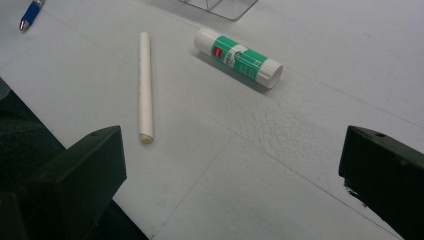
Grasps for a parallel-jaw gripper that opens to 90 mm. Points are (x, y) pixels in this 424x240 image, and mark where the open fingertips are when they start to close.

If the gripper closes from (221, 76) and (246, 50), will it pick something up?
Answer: Yes

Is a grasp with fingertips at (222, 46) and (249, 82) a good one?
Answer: No

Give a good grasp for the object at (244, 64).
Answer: [[217, 81], [250, 46]]

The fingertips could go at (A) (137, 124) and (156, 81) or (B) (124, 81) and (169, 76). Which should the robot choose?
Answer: B

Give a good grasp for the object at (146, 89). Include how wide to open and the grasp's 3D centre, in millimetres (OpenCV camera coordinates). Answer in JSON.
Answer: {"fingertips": [[131, 86], [162, 79]], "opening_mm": 35, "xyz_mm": [-70, -40, 236]}

